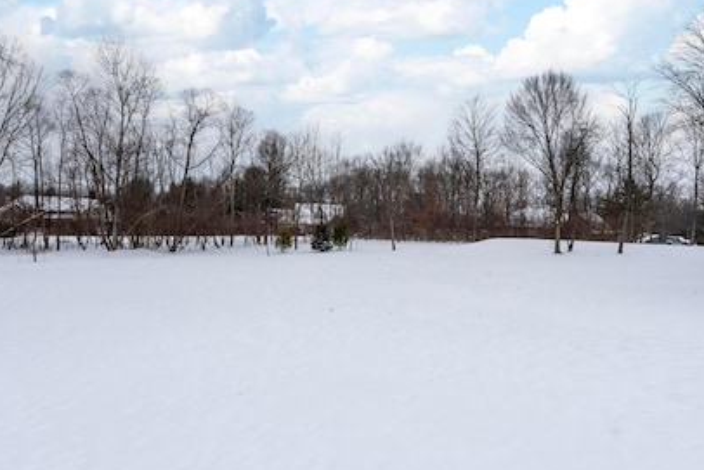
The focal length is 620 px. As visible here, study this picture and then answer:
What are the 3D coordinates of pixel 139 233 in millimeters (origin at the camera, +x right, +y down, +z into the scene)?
(-12595, -156, 38365)

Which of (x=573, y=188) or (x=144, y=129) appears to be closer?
(x=573, y=188)

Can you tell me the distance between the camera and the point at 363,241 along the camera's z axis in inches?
1727

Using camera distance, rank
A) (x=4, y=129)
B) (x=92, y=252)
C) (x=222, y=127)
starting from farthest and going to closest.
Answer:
(x=222, y=127) → (x=92, y=252) → (x=4, y=129)

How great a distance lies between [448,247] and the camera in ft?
119

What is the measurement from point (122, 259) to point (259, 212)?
42.9 feet

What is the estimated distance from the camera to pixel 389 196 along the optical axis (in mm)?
41773

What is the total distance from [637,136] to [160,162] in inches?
1212

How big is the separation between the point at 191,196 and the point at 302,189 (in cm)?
919

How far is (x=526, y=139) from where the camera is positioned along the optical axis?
31742 mm

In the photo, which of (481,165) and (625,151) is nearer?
(625,151)

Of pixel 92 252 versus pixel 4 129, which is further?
pixel 92 252

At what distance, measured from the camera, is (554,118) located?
30.8 meters

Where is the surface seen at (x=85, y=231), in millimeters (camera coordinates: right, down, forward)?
(-16419, -275, 40172)

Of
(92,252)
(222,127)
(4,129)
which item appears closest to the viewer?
(4,129)

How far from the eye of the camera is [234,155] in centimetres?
4479

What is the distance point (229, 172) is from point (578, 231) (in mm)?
24457

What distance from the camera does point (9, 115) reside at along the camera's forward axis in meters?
29.2

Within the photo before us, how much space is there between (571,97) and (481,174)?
53.9ft

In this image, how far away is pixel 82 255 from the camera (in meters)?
34.1

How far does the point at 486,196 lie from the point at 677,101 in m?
15.8

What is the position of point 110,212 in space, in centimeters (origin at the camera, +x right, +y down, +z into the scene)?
(-1461, -143, 3915)

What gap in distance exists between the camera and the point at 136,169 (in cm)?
4000
